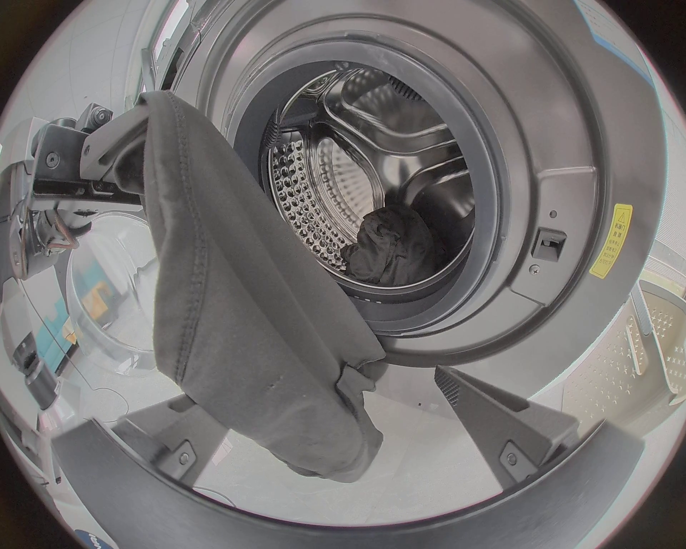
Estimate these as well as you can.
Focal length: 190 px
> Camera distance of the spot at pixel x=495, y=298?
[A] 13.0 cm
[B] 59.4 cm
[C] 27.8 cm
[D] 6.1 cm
A
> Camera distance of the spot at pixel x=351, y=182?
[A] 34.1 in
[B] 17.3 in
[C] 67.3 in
B
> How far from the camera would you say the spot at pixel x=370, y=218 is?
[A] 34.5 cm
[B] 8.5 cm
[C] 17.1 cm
A
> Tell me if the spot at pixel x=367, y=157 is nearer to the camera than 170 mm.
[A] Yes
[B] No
B
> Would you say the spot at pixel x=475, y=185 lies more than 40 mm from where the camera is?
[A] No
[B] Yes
B
